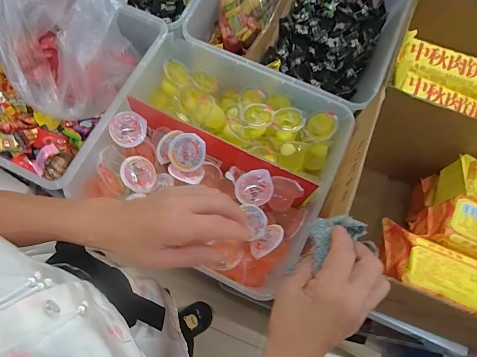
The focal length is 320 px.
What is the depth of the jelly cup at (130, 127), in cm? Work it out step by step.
Endpoints: (108, 129), (147, 129)
Physical size ≈ 5.5 cm
Size in the image = 147 − 108 = 39 px
Depth = focal length × physical size / size in the image = 320 × 5.5 / 39 = 45.1 cm
